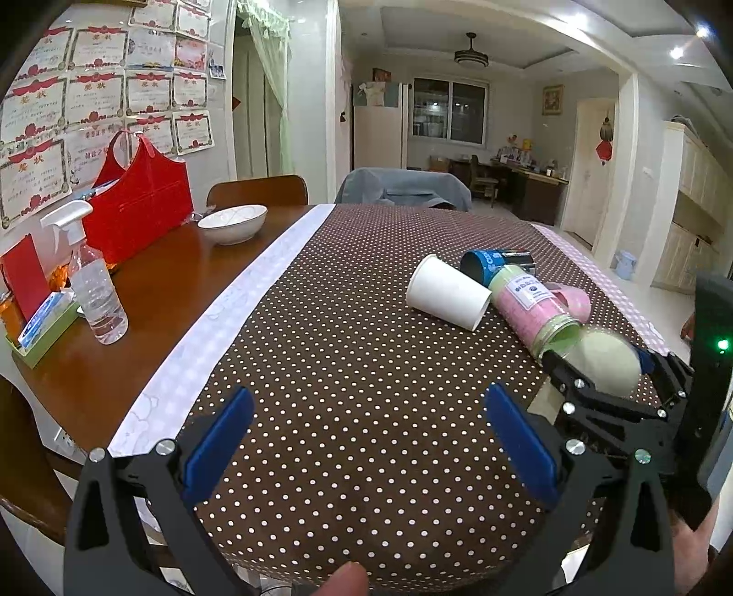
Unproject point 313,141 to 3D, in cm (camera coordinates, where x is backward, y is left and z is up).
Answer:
(-204.7, 46.5, 139.4)

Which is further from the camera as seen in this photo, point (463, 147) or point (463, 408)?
point (463, 147)

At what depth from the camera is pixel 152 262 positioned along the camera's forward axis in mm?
507

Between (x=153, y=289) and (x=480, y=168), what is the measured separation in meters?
4.894

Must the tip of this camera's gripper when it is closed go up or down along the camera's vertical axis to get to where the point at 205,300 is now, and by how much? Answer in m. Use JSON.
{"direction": "up", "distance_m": 0.045}

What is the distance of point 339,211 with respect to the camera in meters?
0.749

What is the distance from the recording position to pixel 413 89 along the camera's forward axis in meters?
3.739

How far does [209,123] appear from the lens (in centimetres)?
101.2

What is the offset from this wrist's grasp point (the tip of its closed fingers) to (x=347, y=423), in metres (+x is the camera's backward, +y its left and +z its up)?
(-0.089, 0.017, -0.061)

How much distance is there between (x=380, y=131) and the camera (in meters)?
3.259

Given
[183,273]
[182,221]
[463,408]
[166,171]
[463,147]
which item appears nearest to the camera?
[463,408]

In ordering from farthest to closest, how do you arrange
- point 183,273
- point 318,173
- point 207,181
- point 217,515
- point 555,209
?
1. point 555,209
2. point 318,173
3. point 207,181
4. point 183,273
5. point 217,515

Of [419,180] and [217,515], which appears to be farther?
[419,180]

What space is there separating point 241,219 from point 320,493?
65.4cm

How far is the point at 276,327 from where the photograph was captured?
0.327 m

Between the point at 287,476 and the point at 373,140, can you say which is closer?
the point at 287,476

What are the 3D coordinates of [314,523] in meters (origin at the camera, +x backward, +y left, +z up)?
(-0.146, 0.036, -0.144)

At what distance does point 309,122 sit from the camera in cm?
195.2

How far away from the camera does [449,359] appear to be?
11.13 inches

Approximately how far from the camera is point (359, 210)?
0.761m

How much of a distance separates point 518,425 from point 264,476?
0.181 m

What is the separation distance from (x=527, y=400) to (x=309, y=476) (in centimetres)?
20.9

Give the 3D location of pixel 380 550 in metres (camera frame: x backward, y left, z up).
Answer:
(-0.131, -0.008, -0.155)

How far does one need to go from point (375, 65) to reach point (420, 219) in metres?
4.528

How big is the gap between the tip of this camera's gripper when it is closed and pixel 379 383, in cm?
13.3

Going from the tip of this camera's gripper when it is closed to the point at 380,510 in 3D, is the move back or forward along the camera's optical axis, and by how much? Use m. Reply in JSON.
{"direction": "forward", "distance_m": 0.026}

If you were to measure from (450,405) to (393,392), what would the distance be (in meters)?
0.053
